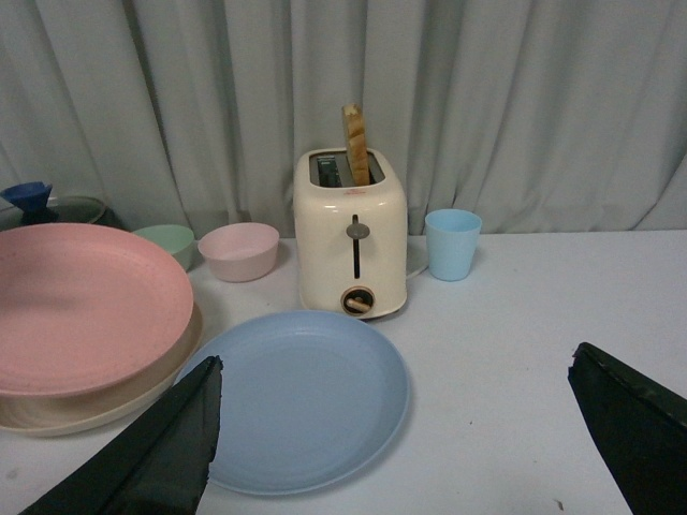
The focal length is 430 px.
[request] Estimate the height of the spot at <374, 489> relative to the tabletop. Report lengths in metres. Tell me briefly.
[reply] Relative to the tabletop, the height of the spot at <374, 489> is 0.000 meters.
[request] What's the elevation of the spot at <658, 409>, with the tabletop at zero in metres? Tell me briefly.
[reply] Measured up from the tabletop, the spot at <658, 409> is at 0.271 meters.
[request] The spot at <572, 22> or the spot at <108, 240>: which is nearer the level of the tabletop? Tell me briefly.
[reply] The one that's lower is the spot at <108, 240>.
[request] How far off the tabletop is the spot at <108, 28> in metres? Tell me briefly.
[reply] Relative to the tabletop, the height of the spot at <108, 28> is 0.320 meters.
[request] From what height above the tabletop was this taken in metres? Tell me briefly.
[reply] The lens's height over the tabletop is 0.332 meters.
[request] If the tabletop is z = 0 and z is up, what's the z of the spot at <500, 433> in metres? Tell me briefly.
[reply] Measured up from the tabletop, the spot at <500, 433> is at 0.000 meters.
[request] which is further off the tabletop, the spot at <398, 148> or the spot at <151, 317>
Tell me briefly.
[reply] The one that's higher is the spot at <398, 148>.
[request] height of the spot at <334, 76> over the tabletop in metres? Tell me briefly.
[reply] The spot at <334, 76> is 0.256 meters above the tabletop.
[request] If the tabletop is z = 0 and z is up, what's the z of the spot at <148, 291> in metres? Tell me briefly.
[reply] Relative to the tabletop, the height of the spot at <148, 291> is 0.067 meters.
